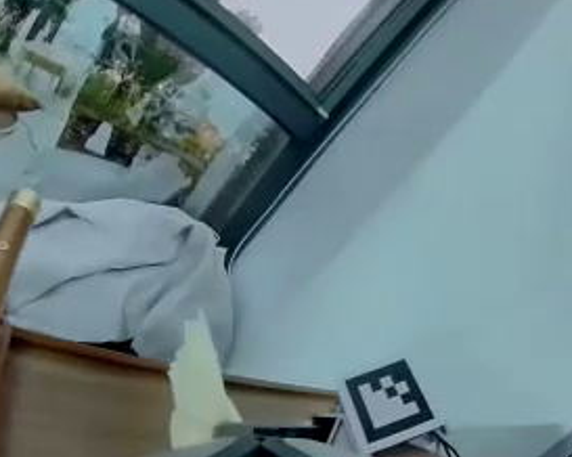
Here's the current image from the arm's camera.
Query: Which one is less deep in the scene, the surface at (313, 22) or the surface at (455, 110)?
Result: the surface at (455, 110)
Query: i need the depth for the surface at (208, 36)
Result: 56.3 cm
Query: In this picture, how far from the camera is the surface at (258, 3)?
Result: 59.6 cm
Query: Which of the two, the surface at (518, 401) or the surface at (434, 118), is further from the camera?
Result: the surface at (518, 401)
Query: what's the real distance the surface at (346, 93) to the surface at (518, 401)
Result: 126.8 cm
